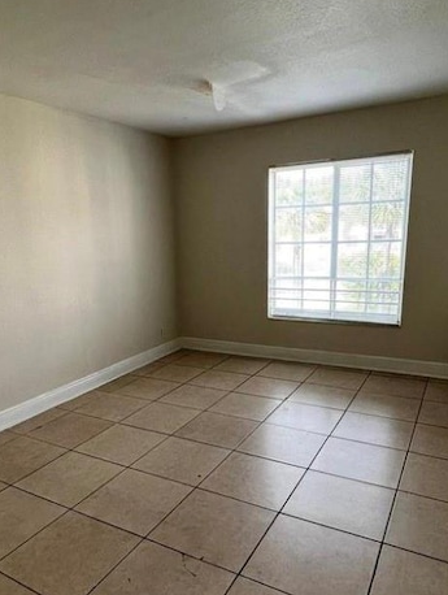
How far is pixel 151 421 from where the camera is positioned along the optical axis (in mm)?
3111

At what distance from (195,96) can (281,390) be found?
2370 mm

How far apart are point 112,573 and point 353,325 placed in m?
3.19

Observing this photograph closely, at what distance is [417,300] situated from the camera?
157 inches

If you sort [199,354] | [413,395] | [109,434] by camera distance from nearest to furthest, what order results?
[109,434], [413,395], [199,354]

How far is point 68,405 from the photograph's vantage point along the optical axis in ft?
11.2

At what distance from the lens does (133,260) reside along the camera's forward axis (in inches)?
169

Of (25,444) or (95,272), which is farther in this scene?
(95,272)

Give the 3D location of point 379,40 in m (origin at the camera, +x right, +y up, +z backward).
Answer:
(0.80, 1.33, -2.54)

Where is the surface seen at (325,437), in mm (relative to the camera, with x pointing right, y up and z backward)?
(647, -928, -2880)

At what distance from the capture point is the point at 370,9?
2.18 metres

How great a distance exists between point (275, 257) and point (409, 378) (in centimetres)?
168

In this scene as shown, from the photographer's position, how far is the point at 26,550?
1.78 m

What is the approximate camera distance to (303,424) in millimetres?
3079

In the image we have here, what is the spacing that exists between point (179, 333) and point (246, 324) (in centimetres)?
86

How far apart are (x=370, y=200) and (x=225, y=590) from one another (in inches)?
134

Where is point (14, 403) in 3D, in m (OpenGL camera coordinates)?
(-1.57, -0.80, -3.09)

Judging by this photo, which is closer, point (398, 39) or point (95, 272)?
point (398, 39)

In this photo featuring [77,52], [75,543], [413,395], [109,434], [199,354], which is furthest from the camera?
[199,354]

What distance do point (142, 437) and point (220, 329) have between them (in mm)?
2161

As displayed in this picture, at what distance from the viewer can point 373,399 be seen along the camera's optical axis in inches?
138

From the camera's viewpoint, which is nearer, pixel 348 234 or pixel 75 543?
pixel 75 543

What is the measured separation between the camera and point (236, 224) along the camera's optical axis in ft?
15.2
